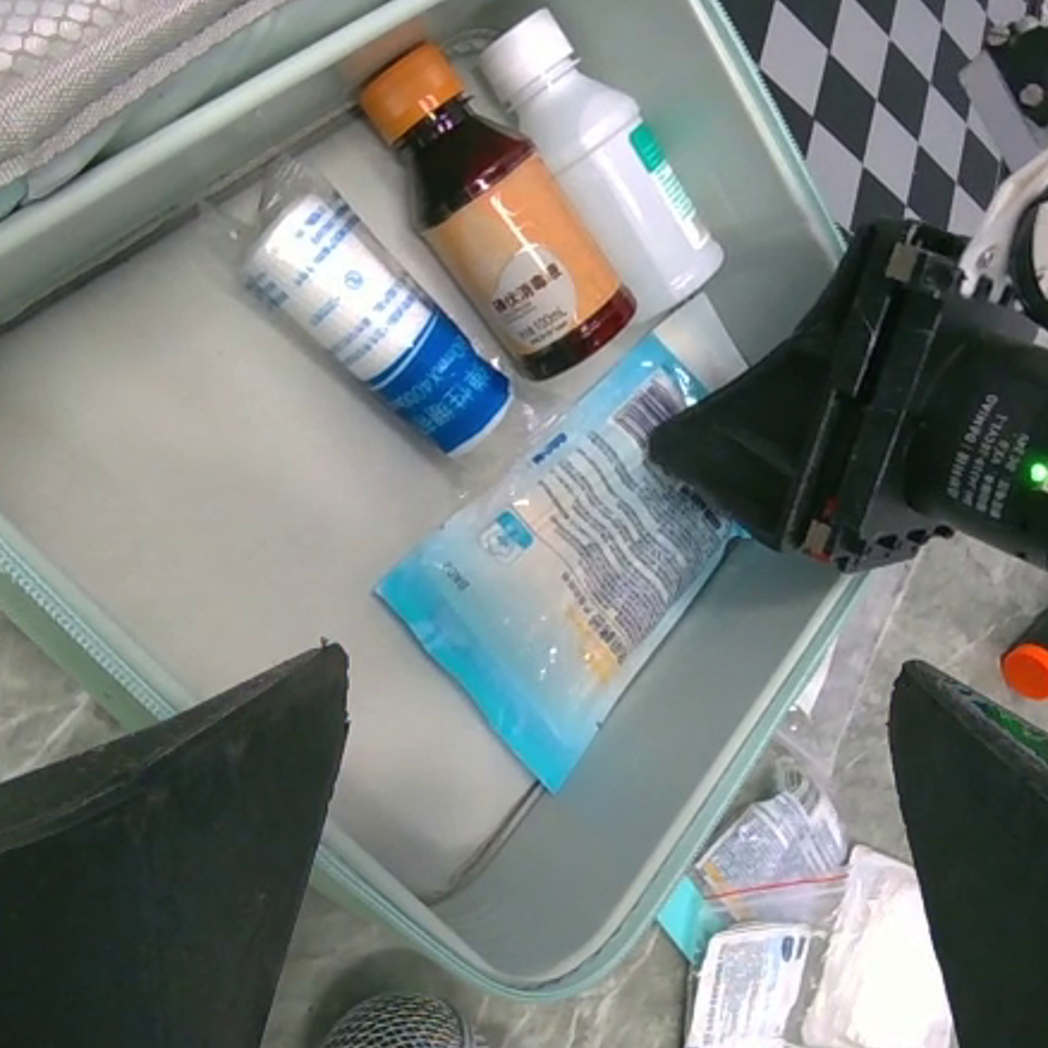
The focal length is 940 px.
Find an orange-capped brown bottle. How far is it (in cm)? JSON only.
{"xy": [508, 235], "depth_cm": 28.0}
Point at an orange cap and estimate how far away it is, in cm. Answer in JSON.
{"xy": [419, 80], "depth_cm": 26.8}
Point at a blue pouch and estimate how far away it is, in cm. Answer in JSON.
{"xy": [546, 592], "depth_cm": 32.1}
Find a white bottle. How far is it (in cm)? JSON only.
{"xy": [599, 149], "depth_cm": 30.0}
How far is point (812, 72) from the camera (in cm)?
41.0
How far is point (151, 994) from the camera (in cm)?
9.2
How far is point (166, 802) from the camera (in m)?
0.10
